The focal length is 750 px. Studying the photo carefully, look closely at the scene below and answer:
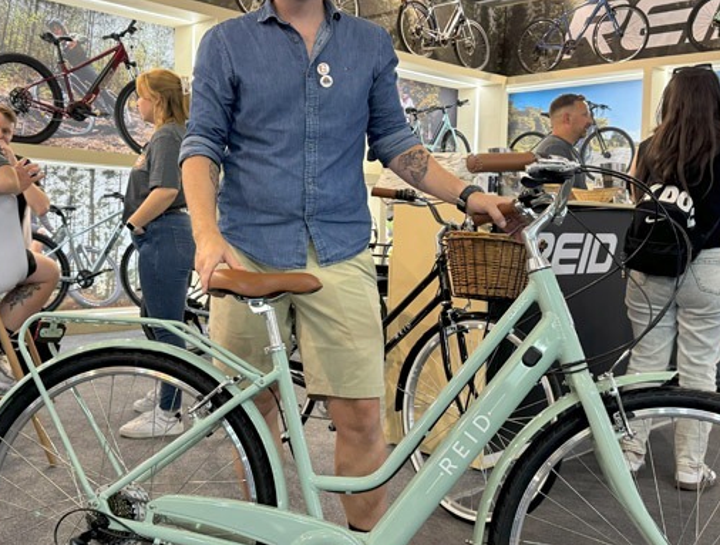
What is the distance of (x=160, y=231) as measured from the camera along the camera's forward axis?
3.02 m

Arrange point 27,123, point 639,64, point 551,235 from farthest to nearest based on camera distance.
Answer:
point 639,64 → point 27,123 → point 551,235

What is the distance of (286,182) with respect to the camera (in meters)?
1.61

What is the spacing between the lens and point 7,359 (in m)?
2.73

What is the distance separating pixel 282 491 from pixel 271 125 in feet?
2.49

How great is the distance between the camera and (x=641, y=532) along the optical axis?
4.75ft

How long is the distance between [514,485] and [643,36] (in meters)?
7.94

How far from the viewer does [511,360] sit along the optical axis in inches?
57.0

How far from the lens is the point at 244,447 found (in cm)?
145

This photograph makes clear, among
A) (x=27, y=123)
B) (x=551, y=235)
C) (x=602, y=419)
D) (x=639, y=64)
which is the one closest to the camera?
(x=602, y=419)

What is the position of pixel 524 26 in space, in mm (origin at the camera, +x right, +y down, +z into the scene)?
(2040, -3084, 9432)

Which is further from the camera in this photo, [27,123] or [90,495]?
[27,123]

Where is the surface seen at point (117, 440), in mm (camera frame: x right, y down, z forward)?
(-529, 365, 1599)

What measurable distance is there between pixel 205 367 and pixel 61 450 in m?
0.52

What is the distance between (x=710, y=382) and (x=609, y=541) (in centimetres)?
91

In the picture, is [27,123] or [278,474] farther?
[27,123]

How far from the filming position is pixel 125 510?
1441mm

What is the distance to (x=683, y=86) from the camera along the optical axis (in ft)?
9.03

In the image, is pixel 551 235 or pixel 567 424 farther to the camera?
pixel 551 235

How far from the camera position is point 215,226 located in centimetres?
146

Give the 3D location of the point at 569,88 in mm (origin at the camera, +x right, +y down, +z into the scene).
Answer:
(2454, -2167, 8948)

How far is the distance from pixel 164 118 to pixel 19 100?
3336 millimetres

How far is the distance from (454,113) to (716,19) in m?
2.98
